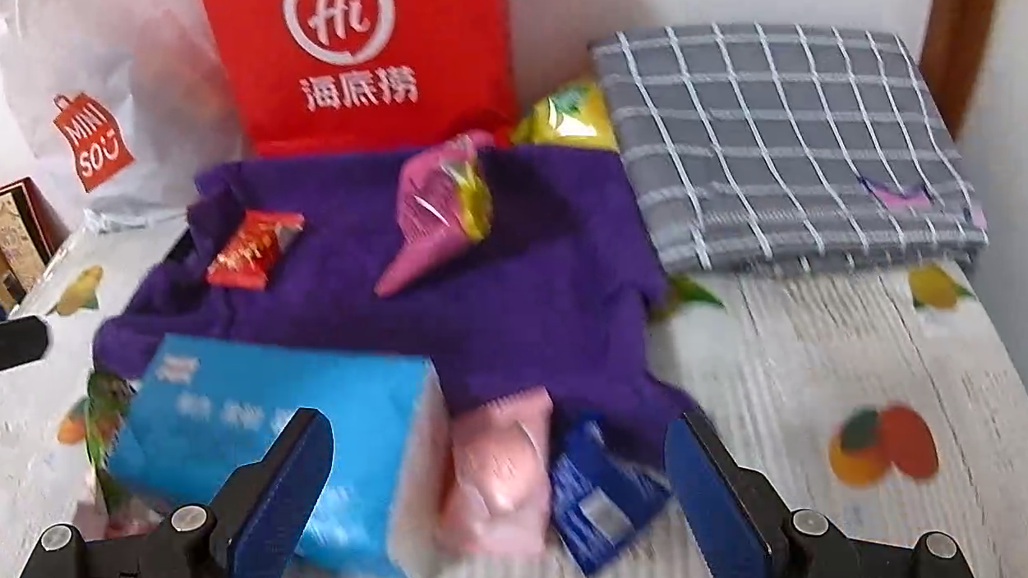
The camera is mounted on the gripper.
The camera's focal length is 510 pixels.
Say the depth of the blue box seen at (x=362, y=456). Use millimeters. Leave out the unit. 180
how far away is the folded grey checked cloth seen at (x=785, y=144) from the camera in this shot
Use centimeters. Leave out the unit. 34.2
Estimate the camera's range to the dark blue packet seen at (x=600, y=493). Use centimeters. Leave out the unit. 20.2
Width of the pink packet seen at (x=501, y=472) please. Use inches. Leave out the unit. 1.7
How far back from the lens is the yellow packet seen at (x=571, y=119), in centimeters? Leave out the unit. 38.0
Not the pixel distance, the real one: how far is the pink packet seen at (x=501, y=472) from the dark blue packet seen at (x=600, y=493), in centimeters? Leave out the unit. 4.4
